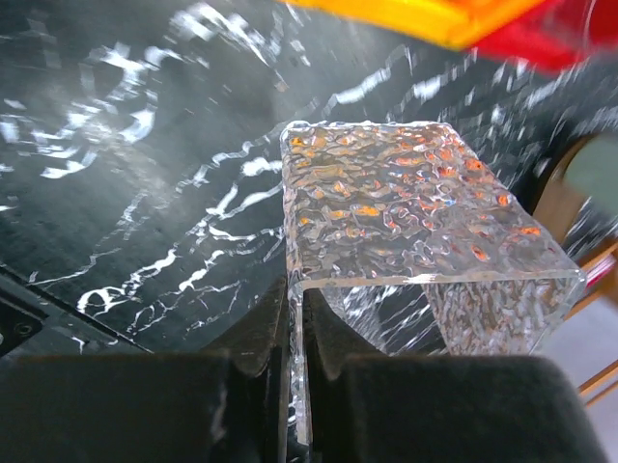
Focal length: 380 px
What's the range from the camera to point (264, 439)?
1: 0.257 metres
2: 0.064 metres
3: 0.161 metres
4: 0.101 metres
2
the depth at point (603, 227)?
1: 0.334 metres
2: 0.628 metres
2
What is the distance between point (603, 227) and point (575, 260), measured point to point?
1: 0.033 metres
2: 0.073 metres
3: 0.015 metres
2
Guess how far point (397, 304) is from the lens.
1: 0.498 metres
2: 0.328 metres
1
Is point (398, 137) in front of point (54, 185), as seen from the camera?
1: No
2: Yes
2
